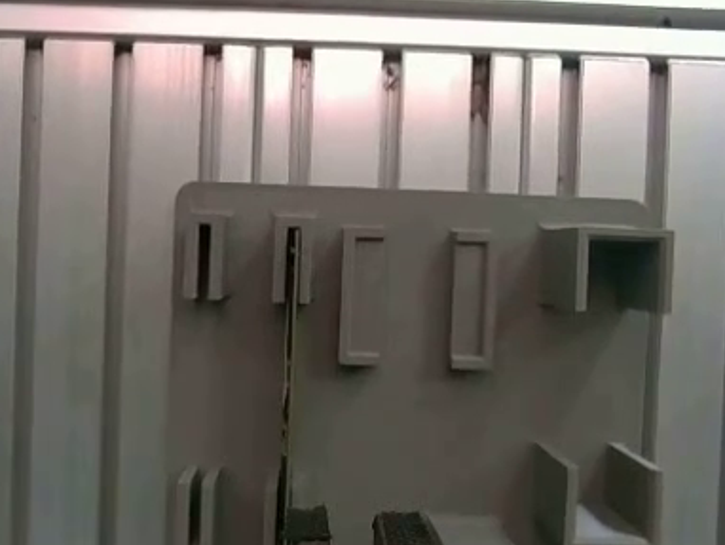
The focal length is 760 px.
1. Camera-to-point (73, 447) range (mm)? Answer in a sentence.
It's about 326 millimeters away.
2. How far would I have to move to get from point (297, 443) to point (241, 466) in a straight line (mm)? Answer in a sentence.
The distance is about 26 millimeters.
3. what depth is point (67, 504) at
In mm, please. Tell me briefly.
Estimated at 327 millimeters.
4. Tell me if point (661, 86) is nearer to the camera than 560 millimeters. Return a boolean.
True
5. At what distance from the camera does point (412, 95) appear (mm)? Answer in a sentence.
I'd estimate 334 millimeters.
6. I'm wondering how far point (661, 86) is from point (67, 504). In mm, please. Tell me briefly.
approx 326 millimeters
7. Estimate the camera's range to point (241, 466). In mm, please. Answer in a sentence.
It's roughly 326 millimeters from the lens.
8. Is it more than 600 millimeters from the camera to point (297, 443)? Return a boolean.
False
